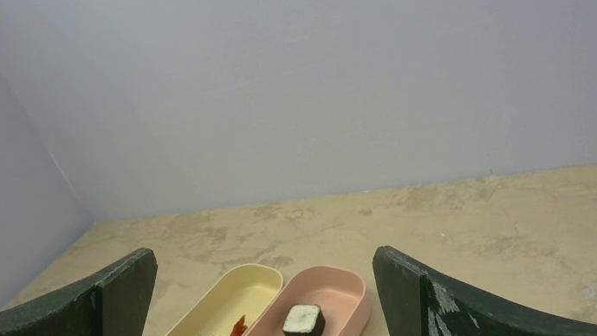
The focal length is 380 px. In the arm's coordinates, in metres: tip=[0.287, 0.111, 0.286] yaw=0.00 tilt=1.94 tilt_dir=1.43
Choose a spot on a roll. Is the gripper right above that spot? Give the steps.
Roll: at (302, 322)
Spot straight below the gripper: below the image
Offset right in the image ≈ -0.034 m
Offset up in the image ≈ 0.211 m
Image right, in the arm's axes = (cos(yaw), sin(yaw)) = (cos(0.00), sin(0.00)) = (1.000, 0.000)
Image up, in the arm's axes = (-sin(yaw), cos(yaw)) = (0.000, 1.000)
Move = offset right · image right + offset up · image up = -0.034 · (1.000, 0.000) + 0.211 · (0.000, 1.000) = (-0.034, 0.211) m
Goal = tip + move = (0.287, 0.111) + (-0.034, 0.211) = (0.253, 0.322) m
Length of the move = √((-0.034)² + 0.211²) = 0.214 m
Lined up (within 0.02 m)? 0.214 ≥ 0.02, so no
